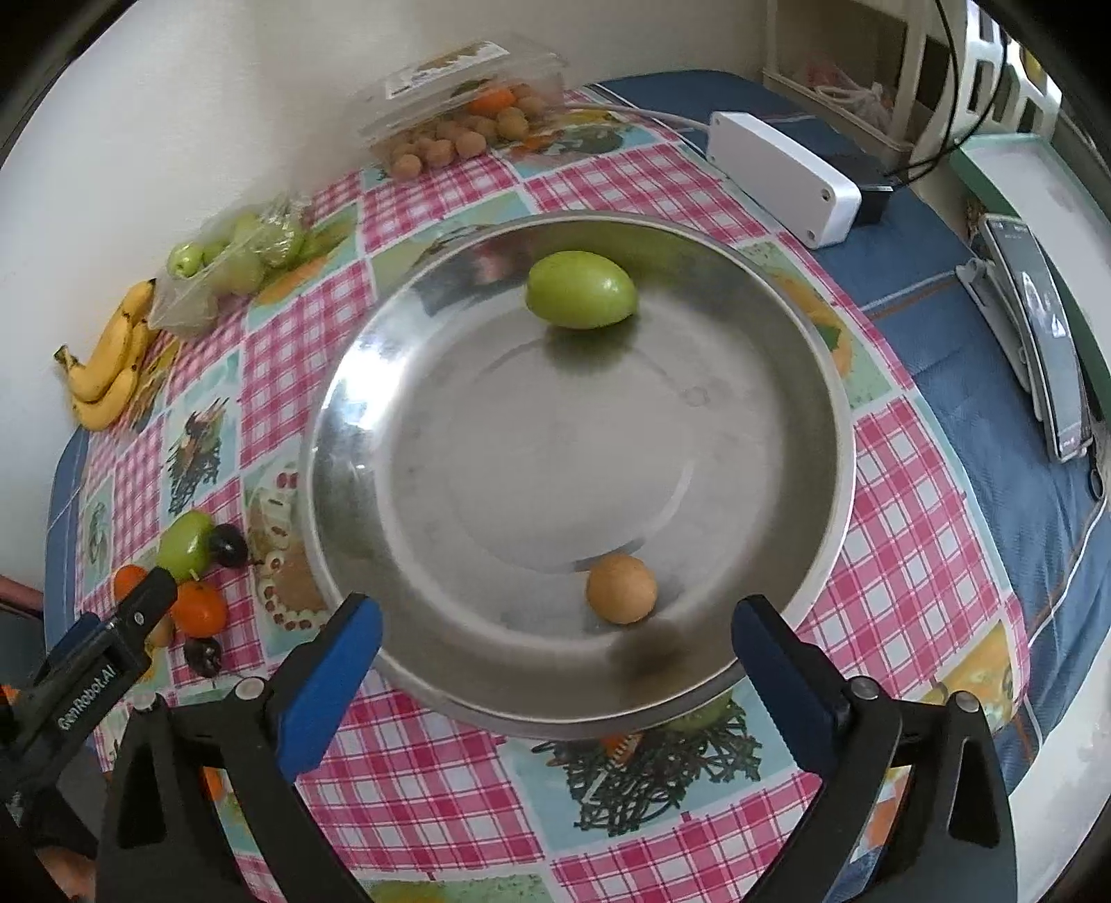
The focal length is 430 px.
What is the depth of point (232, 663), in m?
0.185
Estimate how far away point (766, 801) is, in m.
0.120
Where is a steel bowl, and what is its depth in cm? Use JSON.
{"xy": [827, 390], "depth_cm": 13.9}
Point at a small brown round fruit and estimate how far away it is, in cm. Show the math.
Position in the image: (620, 589)
Edge pixels: (585, 590), (657, 590)
Span in the image = 657 - 585 = 72 px
Physical span: about 2.6 cm
Depth = focal length * physical span / span in the image = 430 * 2.6 / 72 = 15.5 cm
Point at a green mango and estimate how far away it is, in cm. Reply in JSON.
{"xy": [580, 289], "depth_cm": 17.4}
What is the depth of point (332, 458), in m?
0.182
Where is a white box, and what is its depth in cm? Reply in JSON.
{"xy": [782, 178], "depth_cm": 18.6}
